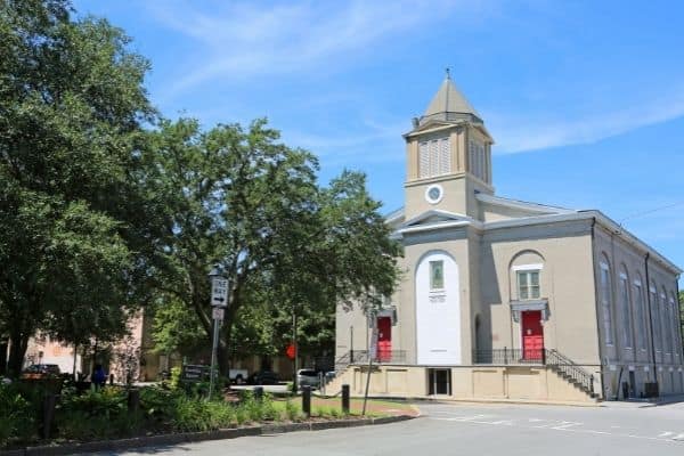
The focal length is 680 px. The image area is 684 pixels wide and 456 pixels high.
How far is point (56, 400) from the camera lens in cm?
1226

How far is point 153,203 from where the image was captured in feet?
59.1

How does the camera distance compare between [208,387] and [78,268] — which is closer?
[78,268]

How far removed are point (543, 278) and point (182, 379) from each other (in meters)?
25.6

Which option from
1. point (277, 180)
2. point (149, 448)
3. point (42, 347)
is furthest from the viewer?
point (42, 347)

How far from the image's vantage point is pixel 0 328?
3127 centimetres

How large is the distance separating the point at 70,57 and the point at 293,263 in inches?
517

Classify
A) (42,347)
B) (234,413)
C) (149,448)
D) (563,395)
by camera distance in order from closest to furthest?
(149,448), (234,413), (563,395), (42,347)

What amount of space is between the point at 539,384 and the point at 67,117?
28265 mm

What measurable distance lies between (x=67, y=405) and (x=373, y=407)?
11.9 m

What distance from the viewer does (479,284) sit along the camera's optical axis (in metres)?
40.6

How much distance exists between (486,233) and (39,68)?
100 ft

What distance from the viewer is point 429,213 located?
136 feet

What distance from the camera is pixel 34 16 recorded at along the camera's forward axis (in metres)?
15.3

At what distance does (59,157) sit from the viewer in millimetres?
13883

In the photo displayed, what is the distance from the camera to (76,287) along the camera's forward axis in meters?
13.2

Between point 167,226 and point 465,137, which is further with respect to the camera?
point 465,137

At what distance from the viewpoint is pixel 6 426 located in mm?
11039

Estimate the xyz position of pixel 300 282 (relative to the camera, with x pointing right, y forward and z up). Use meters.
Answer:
(-1.69, 27.72, -2.20)

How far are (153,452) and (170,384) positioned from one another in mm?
12997

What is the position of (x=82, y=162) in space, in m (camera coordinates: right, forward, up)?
(-5.35, 14.06, 1.35)

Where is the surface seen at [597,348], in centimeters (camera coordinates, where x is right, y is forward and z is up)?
(1358, 3616, -638)

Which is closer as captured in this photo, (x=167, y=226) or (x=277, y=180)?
(x=167, y=226)
